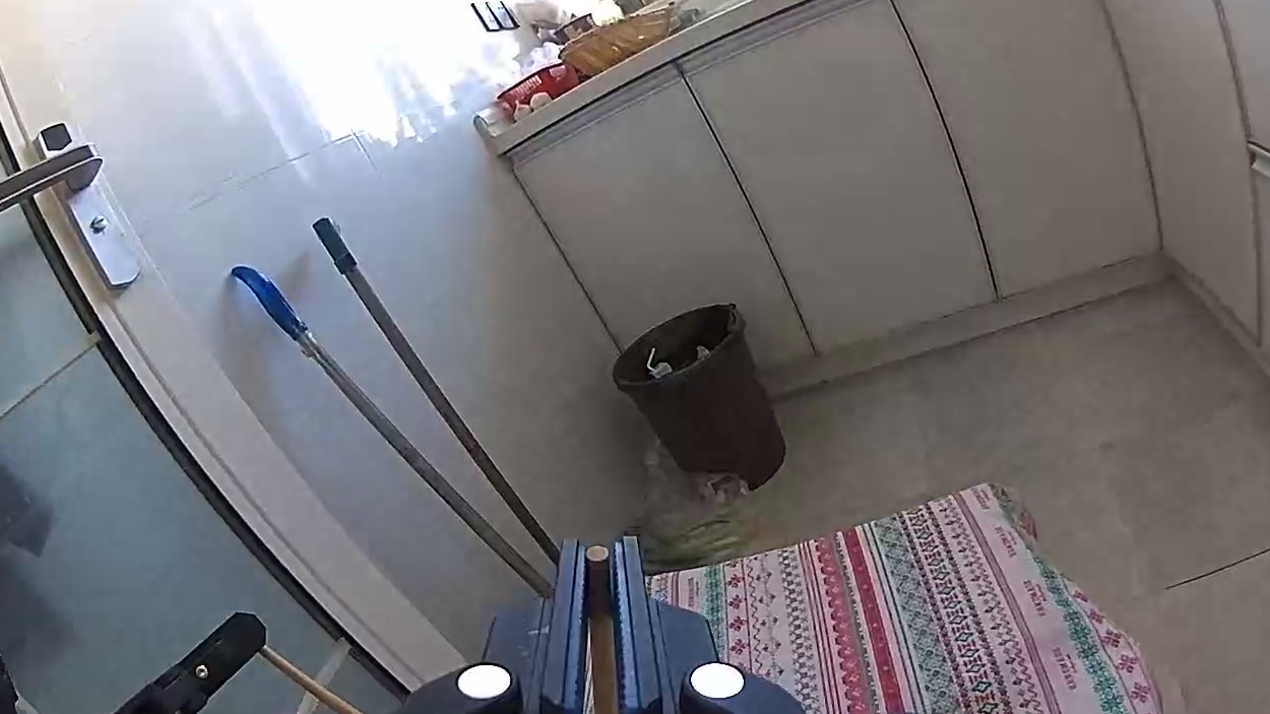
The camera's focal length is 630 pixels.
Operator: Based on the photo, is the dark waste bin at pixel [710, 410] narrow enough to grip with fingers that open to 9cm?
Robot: No.
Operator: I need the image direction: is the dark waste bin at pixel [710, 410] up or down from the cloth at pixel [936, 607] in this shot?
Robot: Up.
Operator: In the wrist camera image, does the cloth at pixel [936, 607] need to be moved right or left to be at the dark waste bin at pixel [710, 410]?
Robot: Left.
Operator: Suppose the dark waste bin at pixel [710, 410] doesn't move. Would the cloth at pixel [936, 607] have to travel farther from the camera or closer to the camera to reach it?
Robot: Farther.
